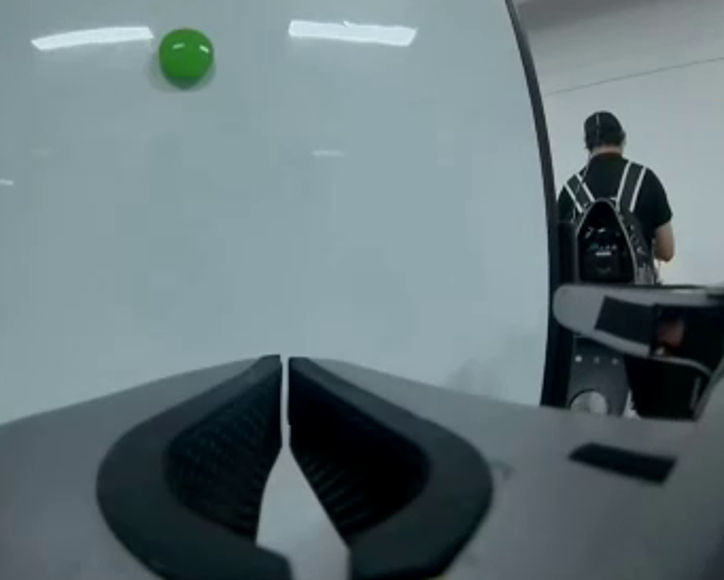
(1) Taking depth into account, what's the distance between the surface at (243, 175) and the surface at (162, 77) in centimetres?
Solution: 7.0
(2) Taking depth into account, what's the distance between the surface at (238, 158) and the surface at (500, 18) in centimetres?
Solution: 34.3
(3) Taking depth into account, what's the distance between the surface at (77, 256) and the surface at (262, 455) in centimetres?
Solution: 12.0
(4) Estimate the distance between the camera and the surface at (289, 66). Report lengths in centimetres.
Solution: 15.6
